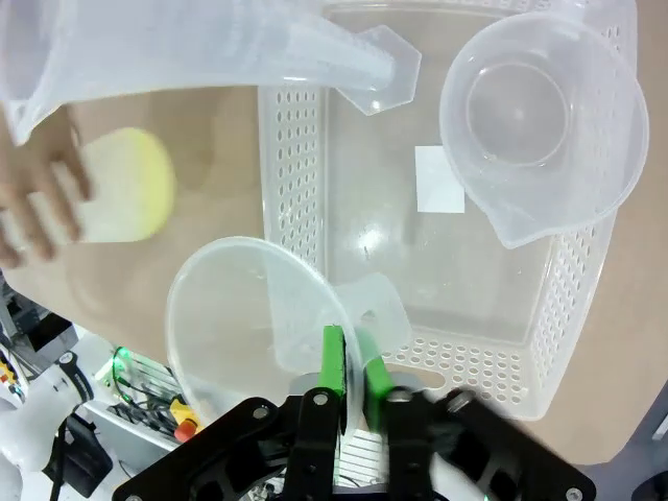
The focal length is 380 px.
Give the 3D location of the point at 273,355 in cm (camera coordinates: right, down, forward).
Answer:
(-3.3, 5.2, 19.6)

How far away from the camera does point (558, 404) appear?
30.6cm

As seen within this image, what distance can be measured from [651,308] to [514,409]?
15.7 cm

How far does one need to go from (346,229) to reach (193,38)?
245 mm

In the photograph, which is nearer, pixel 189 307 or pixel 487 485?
pixel 487 485

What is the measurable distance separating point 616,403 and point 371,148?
0.341m

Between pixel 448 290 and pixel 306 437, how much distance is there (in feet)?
0.779

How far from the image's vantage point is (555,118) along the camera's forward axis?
8.78 inches

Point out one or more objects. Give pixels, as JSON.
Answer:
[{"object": "clear funnel", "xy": [257, 324]}]

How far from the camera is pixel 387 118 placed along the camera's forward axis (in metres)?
0.266

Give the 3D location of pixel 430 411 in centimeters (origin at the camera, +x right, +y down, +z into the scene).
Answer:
(2.7, 4.5, 10.1)

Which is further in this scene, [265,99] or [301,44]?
[265,99]

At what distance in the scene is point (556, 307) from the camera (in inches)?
9.50

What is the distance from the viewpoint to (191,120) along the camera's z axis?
1.051 feet

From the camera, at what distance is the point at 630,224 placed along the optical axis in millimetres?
227

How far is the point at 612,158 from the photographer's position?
0.164 metres

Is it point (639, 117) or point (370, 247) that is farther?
point (370, 247)

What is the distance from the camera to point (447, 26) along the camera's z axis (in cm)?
22.4
